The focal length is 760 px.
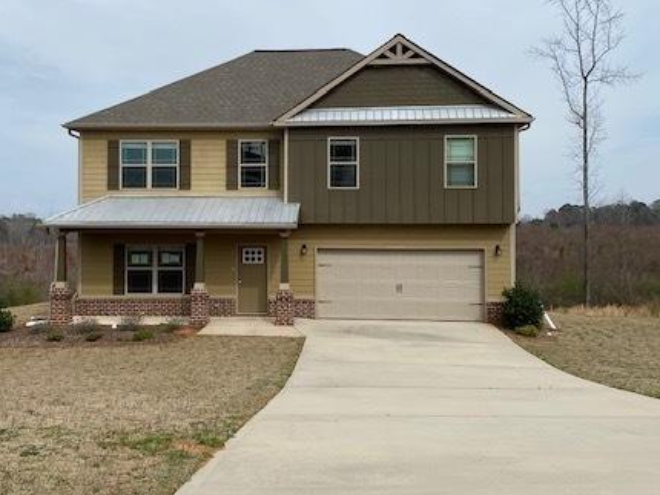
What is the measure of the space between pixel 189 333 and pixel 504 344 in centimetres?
721

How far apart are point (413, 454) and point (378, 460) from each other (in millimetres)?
439

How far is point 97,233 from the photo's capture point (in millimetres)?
20253

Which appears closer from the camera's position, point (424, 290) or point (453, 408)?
point (453, 408)

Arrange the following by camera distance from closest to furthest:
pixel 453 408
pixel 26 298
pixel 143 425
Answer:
pixel 143 425
pixel 453 408
pixel 26 298

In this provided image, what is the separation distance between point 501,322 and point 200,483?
14888 mm

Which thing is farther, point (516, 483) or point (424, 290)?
point (424, 290)

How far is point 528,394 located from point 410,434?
11.9 ft

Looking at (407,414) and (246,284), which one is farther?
(246,284)

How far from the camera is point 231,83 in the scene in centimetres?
2284

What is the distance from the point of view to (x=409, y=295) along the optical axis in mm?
20566

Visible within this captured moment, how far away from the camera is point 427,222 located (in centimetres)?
2013

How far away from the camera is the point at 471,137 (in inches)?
785

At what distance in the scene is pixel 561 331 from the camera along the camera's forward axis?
64.7 feet

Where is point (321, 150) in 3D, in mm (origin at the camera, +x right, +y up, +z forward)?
(-230, 2605, 20236)

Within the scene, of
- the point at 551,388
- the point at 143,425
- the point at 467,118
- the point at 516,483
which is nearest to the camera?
the point at 516,483

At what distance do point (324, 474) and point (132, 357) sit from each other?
9210 millimetres

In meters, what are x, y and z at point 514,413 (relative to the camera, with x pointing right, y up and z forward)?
(2.32, -2.08, 9.74)

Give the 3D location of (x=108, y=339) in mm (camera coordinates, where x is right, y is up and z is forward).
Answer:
(-5020, -2082, 16962)

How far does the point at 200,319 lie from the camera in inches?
743

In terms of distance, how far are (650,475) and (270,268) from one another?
584 inches

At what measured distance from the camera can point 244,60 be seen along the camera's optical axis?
2442 cm

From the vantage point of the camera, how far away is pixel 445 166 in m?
20.1
